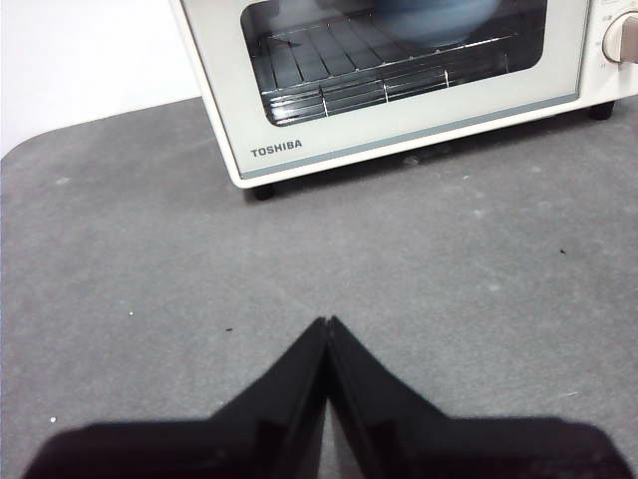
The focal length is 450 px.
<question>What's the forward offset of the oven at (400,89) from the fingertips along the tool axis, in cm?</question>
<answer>25.7</answer>
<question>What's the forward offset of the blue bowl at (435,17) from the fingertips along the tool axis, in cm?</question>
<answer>25.0</answer>
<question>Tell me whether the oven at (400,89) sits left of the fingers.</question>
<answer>no</answer>
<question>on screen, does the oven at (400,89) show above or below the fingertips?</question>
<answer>above</answer>
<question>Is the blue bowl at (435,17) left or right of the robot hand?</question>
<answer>right</answer>
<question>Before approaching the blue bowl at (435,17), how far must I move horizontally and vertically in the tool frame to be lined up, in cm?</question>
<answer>right by 7.9, then up by 10.7</answer>
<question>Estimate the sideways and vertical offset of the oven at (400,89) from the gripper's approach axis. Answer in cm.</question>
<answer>right by 5.7, then up by 5.8</answer>
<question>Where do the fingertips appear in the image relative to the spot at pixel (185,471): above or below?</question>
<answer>above</answer>
